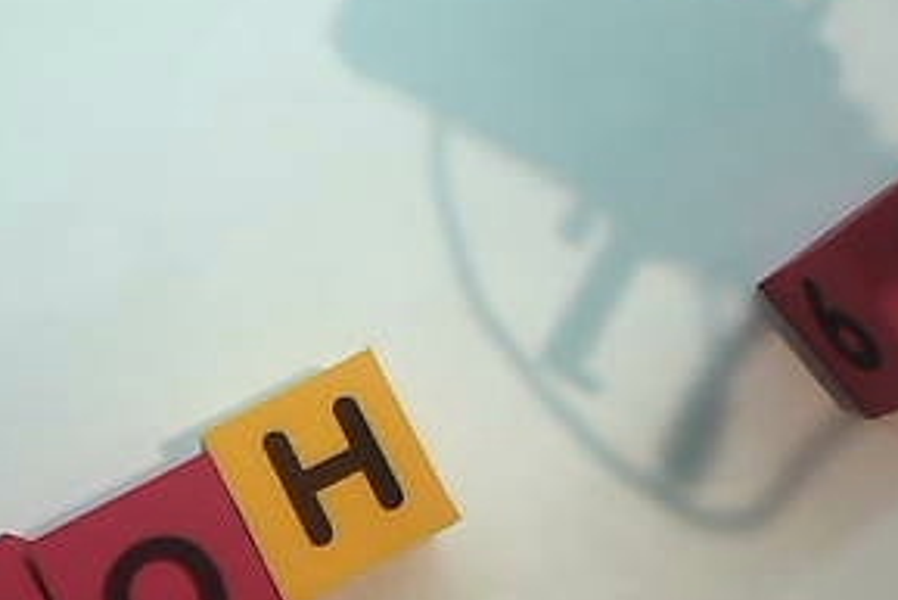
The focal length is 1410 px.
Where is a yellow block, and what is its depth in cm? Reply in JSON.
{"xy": [334, 483], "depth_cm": 36.0}
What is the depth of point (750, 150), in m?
0.44
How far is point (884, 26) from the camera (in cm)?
45.0
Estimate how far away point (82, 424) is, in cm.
41.0
